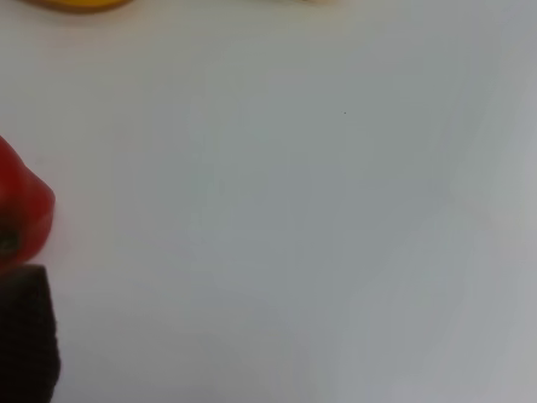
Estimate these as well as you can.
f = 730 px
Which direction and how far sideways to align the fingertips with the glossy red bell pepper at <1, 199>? For the glossy red bell pepper at <1, 199>: 15.7 cm left.
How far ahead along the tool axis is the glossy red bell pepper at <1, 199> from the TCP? Close to 21.3 cm.
